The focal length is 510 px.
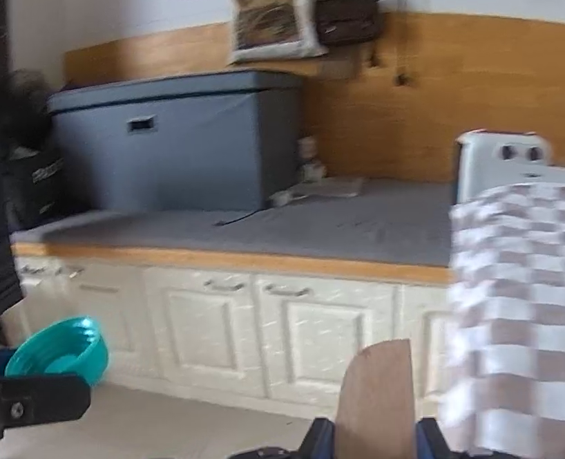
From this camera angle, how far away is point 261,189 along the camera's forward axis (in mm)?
1395

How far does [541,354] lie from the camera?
0.335 m

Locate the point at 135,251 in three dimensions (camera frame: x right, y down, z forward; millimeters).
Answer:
(-385, 50, 1309)

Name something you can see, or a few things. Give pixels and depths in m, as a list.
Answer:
- teal cap (57, 353): 0.220 m

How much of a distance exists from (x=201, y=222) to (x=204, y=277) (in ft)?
0.534

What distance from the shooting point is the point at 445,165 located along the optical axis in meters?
1.552

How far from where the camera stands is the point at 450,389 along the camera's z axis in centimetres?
33.5

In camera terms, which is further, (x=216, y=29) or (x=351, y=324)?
(x=216, y=29)

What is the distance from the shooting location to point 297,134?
5.269 feet

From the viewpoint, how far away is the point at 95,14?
180.5cm

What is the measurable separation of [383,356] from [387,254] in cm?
96.4

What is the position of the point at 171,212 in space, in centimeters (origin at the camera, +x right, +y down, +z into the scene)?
(-32.4, -5.4, 148.0)

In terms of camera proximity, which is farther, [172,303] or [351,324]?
[172,303]

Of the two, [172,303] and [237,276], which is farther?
[172,303]

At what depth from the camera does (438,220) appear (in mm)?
1252

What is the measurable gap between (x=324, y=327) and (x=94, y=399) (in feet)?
2.729

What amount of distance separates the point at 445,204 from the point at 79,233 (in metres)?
1.047

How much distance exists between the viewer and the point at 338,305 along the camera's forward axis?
1189mm
